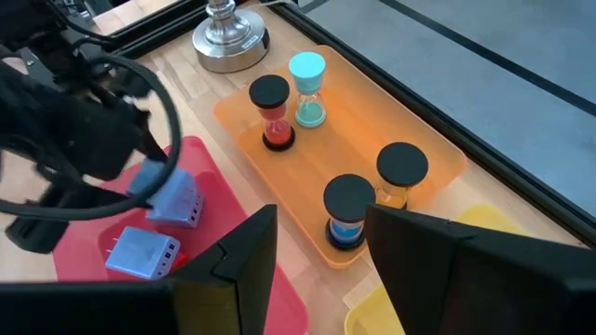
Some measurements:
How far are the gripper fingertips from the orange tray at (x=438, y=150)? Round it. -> ~13 inches.
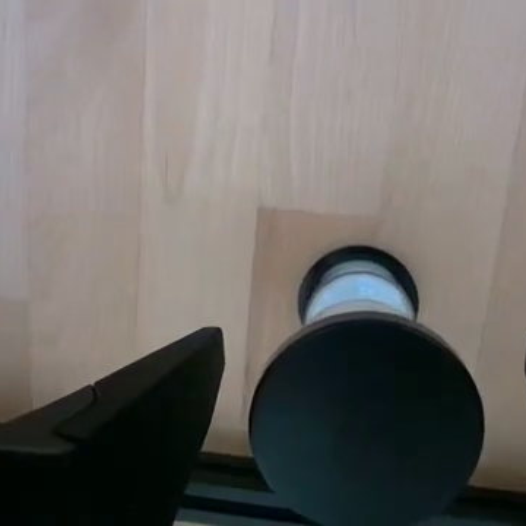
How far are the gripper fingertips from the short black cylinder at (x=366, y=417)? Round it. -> ~1 inch.
